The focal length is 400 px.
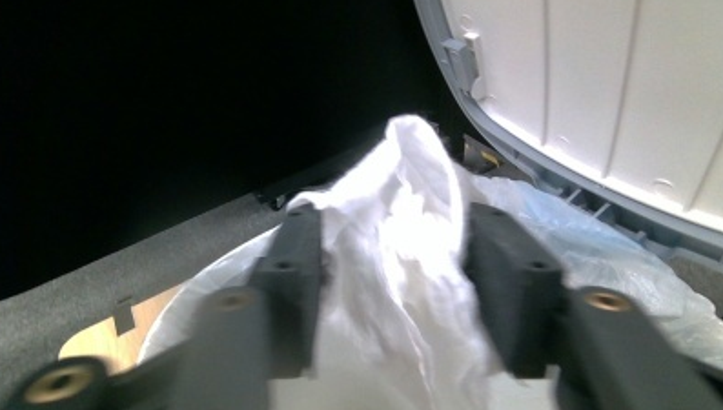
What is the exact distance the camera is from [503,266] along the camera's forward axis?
8.0 centimetres

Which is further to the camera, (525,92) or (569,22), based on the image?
(525,92)

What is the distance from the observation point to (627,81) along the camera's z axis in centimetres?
14.1

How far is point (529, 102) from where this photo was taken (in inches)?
7.48

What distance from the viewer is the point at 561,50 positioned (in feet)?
0.514

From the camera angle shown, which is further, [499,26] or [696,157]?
[499,26]

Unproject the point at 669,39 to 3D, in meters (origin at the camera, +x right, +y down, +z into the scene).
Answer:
(0.095, -0.051, 0.122)

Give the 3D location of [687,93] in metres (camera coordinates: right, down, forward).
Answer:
(0.105, -0.036, 0.128)

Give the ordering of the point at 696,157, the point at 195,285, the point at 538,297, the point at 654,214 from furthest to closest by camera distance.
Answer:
the point at 195,285 > the point at 654,214 > the point at 696,157 > the point at 538,297

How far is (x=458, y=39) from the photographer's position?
0.200 metres

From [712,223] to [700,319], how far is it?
1.42 inches

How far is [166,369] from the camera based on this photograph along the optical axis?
0.061 m

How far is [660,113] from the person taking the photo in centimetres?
13.9

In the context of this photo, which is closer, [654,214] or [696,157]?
[696,157]

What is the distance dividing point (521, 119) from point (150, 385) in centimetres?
19.6

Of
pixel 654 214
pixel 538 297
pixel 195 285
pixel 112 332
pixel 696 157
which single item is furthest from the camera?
pixel 112 332

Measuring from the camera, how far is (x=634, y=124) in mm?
150

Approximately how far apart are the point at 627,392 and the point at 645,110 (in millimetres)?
130

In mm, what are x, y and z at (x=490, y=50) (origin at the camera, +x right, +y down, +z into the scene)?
(61, -73, 188)

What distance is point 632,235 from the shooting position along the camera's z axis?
0.179m

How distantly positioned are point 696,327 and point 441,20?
0.168 metres

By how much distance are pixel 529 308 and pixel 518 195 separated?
0.140 meters

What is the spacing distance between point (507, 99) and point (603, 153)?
53 millimetres
